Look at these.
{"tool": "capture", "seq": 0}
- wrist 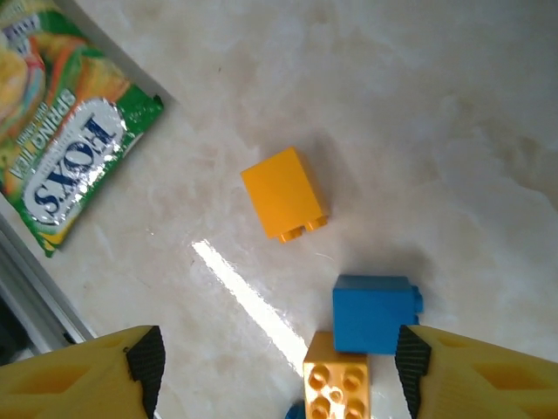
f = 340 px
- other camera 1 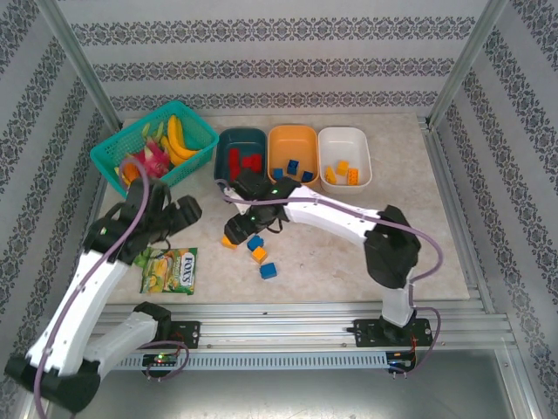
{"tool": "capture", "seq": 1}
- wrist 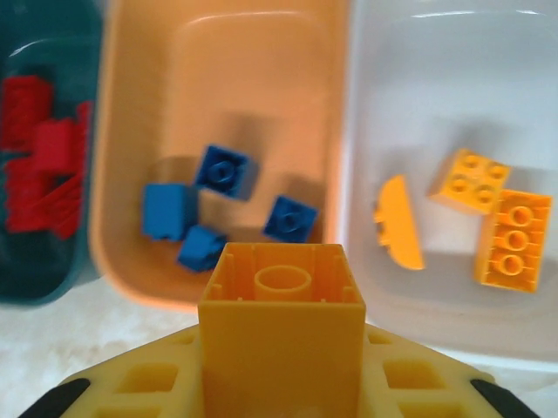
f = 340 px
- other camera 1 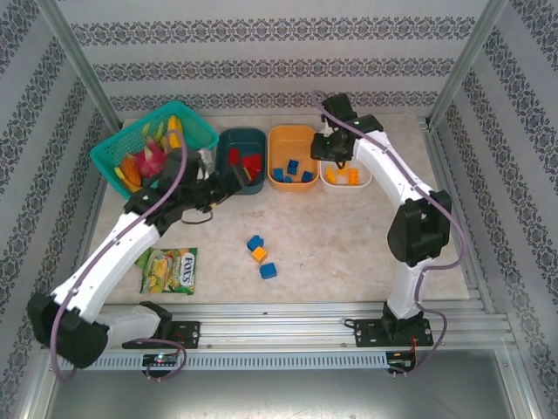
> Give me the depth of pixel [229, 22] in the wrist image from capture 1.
28.4 cm
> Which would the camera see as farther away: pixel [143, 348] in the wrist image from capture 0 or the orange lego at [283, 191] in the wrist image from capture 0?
the orange lego at [283, 191] in the wrist image from capture 0
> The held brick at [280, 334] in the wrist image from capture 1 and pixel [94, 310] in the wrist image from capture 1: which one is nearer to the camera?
the held brick at [280, 334] in the wrist image from capture 1
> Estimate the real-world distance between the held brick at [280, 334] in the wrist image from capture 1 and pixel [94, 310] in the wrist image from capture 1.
30.0 cm
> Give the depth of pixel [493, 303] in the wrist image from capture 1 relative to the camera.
23.9 cm
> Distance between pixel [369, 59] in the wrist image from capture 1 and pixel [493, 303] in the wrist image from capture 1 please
19.9 cm
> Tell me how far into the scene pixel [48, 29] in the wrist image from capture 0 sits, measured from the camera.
21.8 cm
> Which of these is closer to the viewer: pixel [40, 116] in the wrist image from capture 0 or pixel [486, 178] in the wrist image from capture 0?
pixel [486, 178] in the wrist image from capture 0
